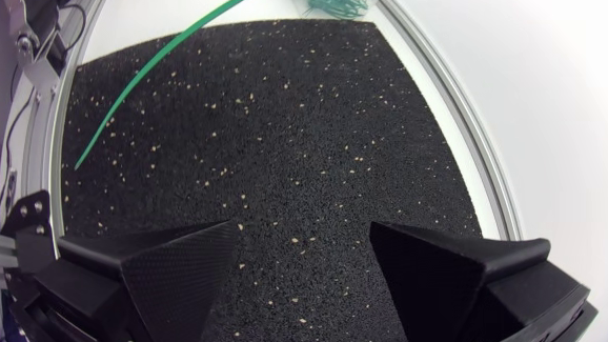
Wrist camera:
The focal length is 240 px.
Is the aluminium frame rail at (454, 112) nearer the camera than the spot at (262, 141) is?
[1] No
[2] Yes
Answer: 1
Is the spot at (424, 254) nearer the camera than the spot at (145, 120) is?
[1] Yes
[2] No
Answer: 1
Is the spot at (348, 65) nearer the camera than the spot at (363, 288) is?
[1] No
[2] Yes
Answer: 1
